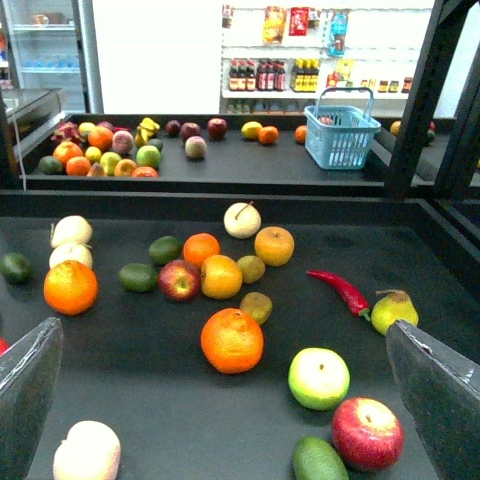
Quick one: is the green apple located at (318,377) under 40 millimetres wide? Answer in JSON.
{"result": false}
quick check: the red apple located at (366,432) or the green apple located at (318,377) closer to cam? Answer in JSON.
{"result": "red apple"}
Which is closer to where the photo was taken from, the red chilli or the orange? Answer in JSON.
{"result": "orange"}
